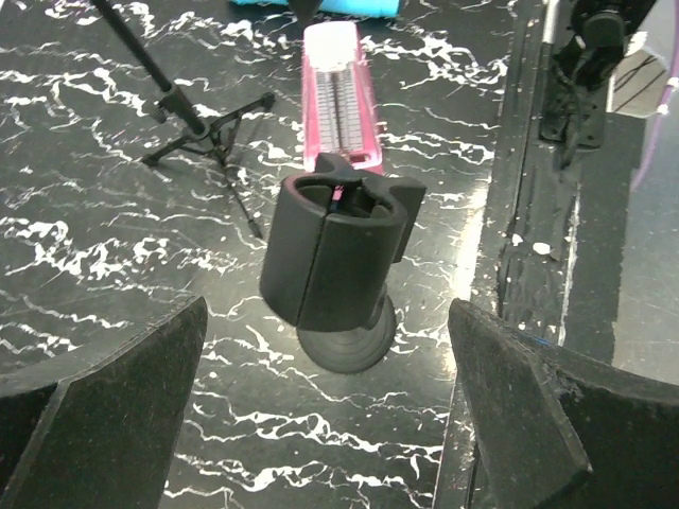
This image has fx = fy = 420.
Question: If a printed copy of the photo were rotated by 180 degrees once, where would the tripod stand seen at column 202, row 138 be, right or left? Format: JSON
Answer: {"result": "right"}

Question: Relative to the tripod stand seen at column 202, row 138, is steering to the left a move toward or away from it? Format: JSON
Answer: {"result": "toward"}

